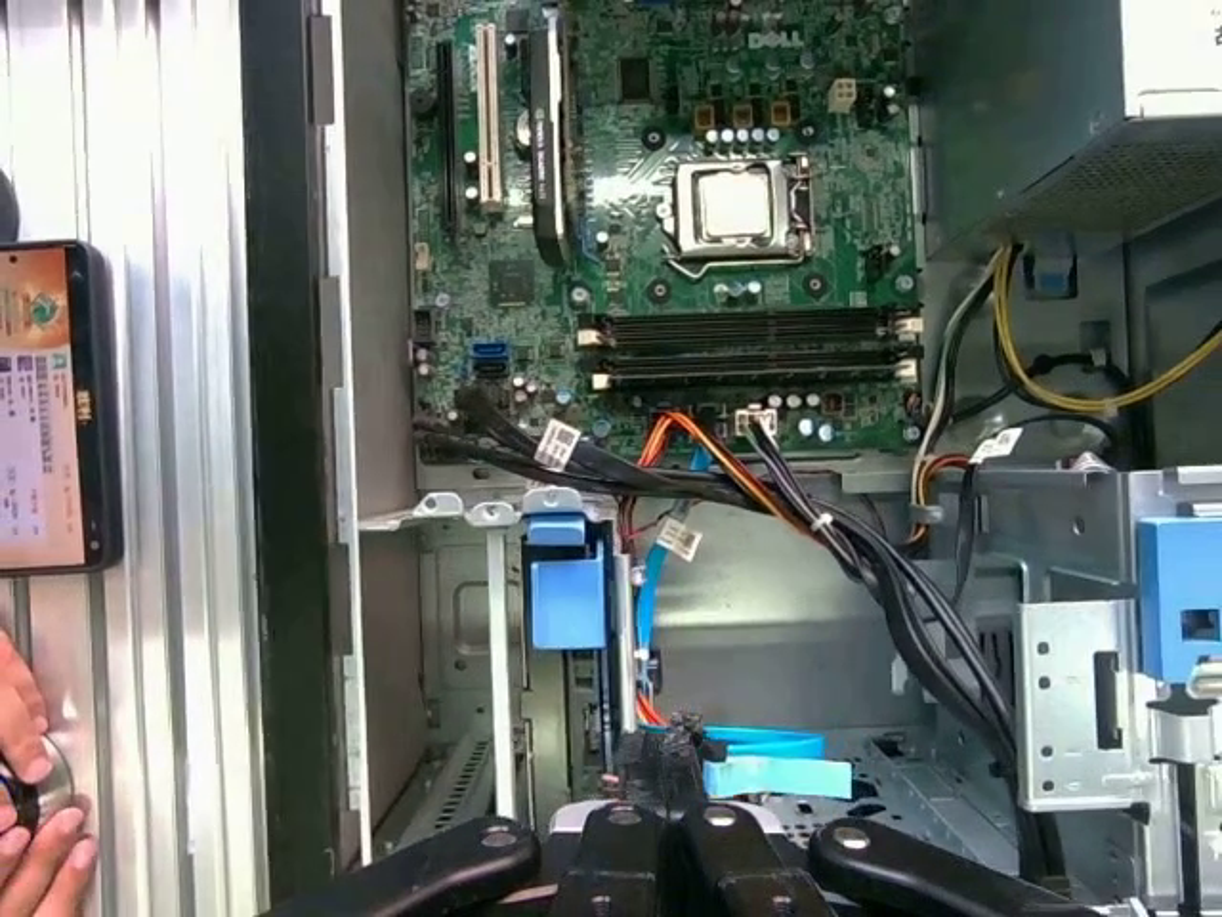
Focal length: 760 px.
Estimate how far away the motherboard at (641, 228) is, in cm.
36.8
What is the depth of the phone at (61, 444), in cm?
37.9
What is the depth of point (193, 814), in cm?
38.6
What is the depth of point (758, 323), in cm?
35.8
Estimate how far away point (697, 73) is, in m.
0.365
